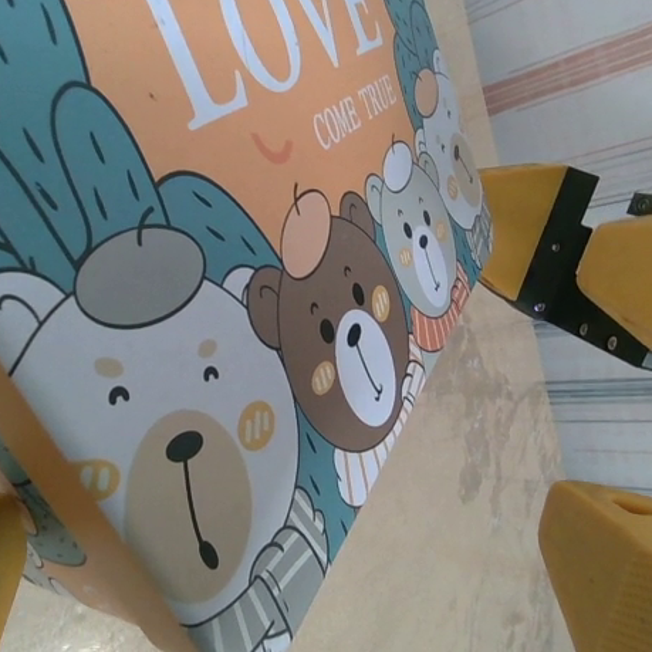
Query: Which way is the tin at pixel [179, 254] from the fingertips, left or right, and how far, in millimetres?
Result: left by 14 mm
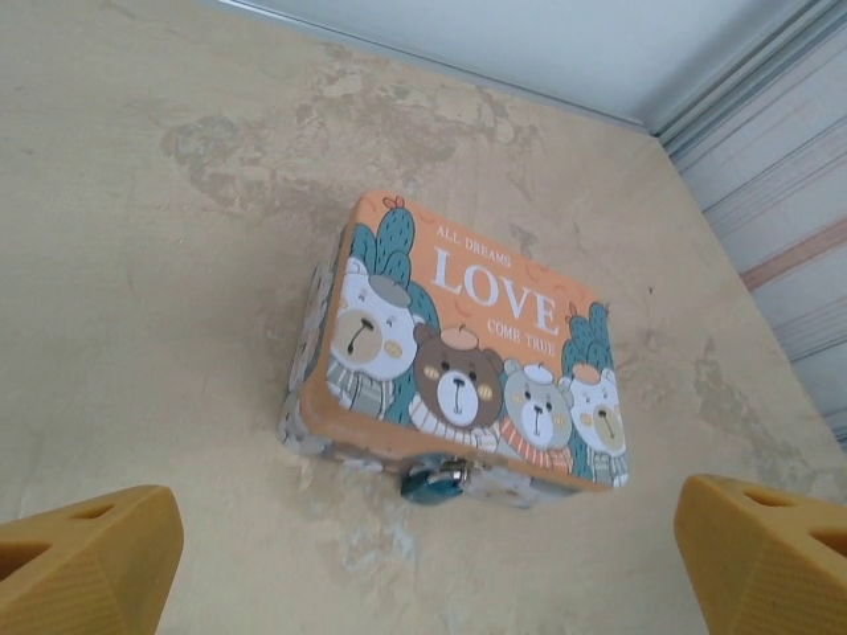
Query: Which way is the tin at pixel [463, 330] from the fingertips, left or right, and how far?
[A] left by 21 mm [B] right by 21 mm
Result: [B]
